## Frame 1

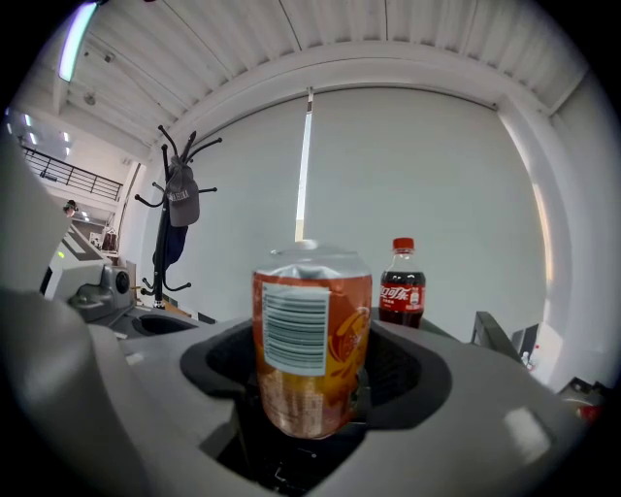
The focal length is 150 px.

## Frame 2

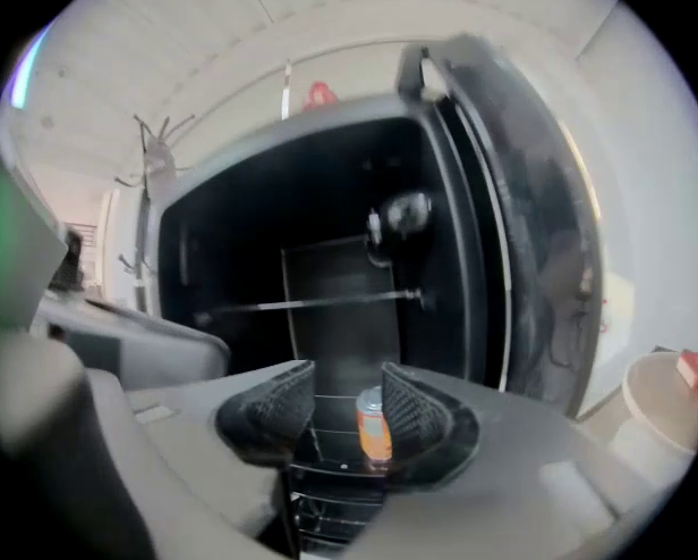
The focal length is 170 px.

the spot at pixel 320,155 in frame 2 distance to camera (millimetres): 136
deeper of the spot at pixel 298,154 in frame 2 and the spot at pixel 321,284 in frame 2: spot at pixel 321,284 in frame 2
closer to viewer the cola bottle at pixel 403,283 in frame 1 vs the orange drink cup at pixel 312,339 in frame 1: orange drink cup
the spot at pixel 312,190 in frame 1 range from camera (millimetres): 768
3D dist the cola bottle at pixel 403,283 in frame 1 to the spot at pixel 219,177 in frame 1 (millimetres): 1374
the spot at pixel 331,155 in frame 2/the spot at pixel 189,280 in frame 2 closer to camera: spot at pixel 331,155 in frame 2
